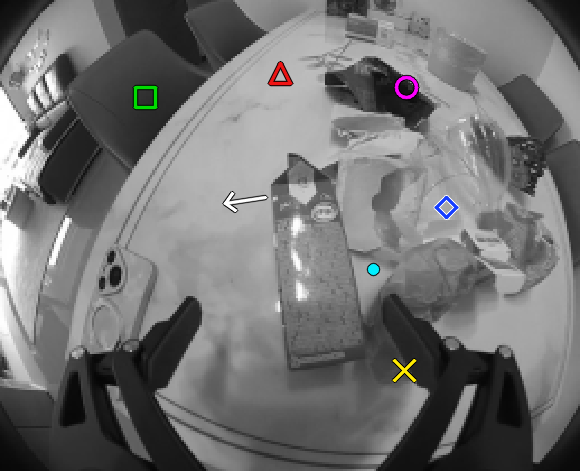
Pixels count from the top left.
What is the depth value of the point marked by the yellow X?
around 11.5 centimeters
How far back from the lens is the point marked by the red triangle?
around 30.5 centimeters
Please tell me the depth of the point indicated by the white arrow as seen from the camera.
around 20.4 centimeters
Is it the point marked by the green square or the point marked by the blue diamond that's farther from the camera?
the point marked by the green square
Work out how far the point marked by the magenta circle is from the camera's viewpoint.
around 18.9 centimeters
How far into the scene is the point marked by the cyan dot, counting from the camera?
around 17.5 centimeters
